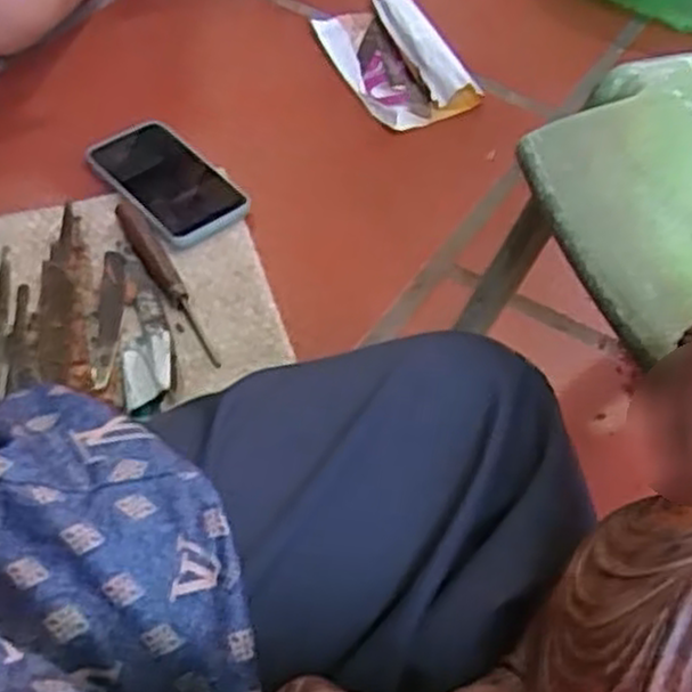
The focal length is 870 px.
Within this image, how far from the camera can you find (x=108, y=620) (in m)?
0.328

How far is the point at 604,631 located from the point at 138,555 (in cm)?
16.9

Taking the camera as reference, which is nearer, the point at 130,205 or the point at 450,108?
the point at 130,205

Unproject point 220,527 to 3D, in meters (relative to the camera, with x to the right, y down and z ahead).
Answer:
(-0.048, 0.070, 0.354)

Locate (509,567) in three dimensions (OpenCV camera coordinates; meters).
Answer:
(0.069, 0.092, 0.366)

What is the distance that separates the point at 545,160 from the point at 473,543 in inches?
7.59

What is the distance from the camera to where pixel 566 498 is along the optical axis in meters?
0.401

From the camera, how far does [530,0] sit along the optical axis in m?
0.963

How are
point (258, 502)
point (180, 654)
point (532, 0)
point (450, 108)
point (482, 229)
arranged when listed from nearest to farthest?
point (180, 654) < point (258, 502) < point (482, 229) < point (450, 108) < point (532, 0)

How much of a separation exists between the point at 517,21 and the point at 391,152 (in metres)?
0.297

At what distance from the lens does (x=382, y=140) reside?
83.0 cm

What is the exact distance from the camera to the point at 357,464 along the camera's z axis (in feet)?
1.263

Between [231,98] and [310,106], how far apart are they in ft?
0.265

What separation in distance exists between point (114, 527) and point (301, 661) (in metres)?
0.093

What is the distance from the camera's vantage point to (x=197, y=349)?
68.4cm

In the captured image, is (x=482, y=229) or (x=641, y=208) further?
(x=482, y=229)

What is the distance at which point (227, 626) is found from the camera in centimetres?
34.6

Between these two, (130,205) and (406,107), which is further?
(406,107)

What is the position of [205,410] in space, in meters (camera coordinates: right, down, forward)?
(-0.063, 0.029, 0.414)

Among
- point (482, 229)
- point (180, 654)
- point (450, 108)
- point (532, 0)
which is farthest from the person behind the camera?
point (532, 0)

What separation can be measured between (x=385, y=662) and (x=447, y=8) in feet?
2.776

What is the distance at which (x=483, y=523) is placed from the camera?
15.00 inches

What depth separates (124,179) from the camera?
783mm
